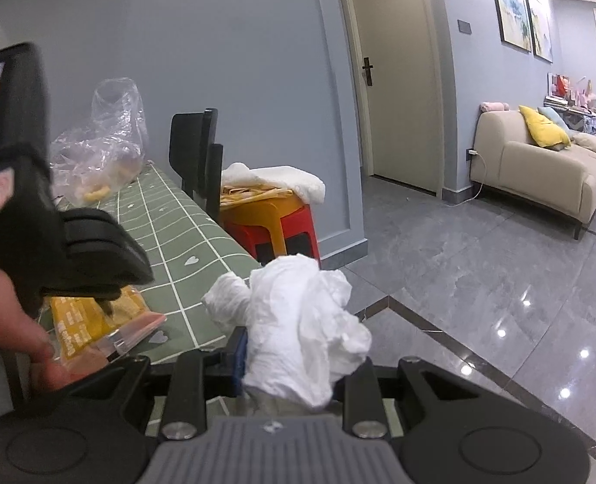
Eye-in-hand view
- the grey floor at (x=475, y=280) distance from viewpoint: 138.1 cm
- estimated depth of the white cloth at (x=280, y=179): 97.0 cm
- Euclidean distance the spot at pixel (x=336, y=152) to the crumpled white tissue at (x=302, y=328): 139.3 cm
- measured depth of the stool at (x=270, y=224): 94.0 cm
- distance the white cloth at (x=280, y=179) to the stool at (x=270, y=224): 14.6 cm
- depth to the crumpled white tissue at (x=302, y=328): 9.5 cm
